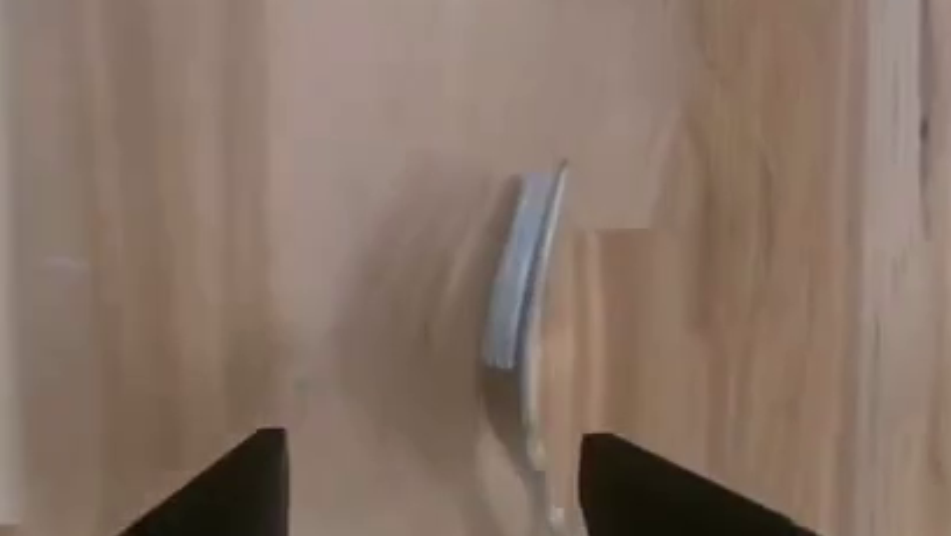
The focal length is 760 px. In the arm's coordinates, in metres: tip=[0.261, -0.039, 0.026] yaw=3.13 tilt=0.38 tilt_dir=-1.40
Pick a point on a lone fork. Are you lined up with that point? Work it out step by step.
Lone fork: pixel (516, 304)
Going straight down, the gripper lands at: (450, 428)
Error right in the picture ≈ 0.012 m
Error up in the picture ≈ 0.023 m
Picture right, in the arm's axes = (cos(yaw), sin(yaw)) = (cos(3.13), sin(3.13)) = (-1.000, 0.012)
Picture up, in the arm's axes = (-sin(yaw), cos(yaw)) = (-0.012, -1.000)
Move = error right × picture right + error up × picture up = 0.012 × (-1.000, 0.012) + 0.023 × (-0.012, -1.000) = (-0.012, -0.023) m
Target = tip + move = (0.261, -0.039) + (-0.012, -0.023) = (0.249, -0.062) m
Distance to move = √((-0.012)² + (-0.023)²) = 0.026 m
Lined up (within 0.02 m)? 0.026 ≥ 0.02, so no
